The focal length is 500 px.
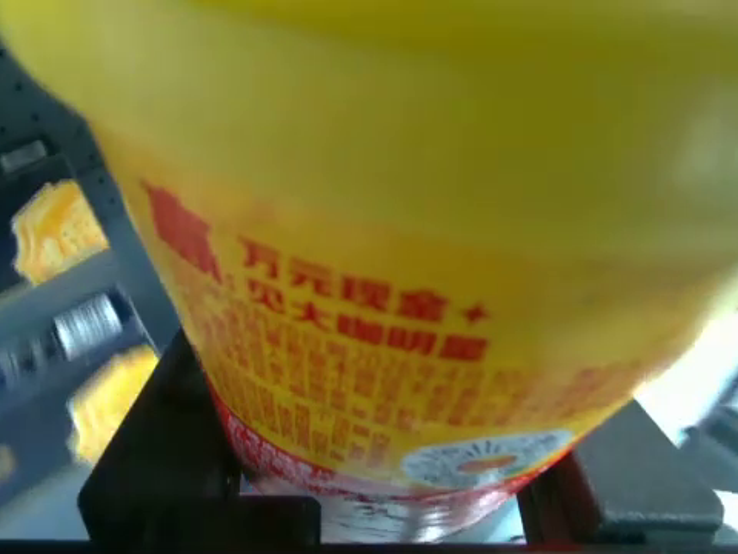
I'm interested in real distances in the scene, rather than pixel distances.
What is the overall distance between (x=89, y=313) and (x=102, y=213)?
0.219 meters

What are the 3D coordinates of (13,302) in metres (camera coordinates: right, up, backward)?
(-0.289, -0.020, -0.386)

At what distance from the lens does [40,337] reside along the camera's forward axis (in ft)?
0.816

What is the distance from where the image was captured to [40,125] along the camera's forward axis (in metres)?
0.362

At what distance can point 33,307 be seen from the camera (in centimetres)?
38.3

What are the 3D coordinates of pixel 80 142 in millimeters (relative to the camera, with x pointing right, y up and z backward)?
(-233, 109, -392)

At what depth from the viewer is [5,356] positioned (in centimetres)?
24.0

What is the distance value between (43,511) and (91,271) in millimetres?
194

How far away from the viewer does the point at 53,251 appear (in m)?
0.391

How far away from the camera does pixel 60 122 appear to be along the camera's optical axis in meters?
0.372

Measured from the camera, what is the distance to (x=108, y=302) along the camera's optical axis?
0.265 m

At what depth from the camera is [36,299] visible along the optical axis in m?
0.388

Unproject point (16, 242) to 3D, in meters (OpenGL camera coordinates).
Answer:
(-0.269, 0.027, -0.363)

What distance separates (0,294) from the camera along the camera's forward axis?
14.96 inches
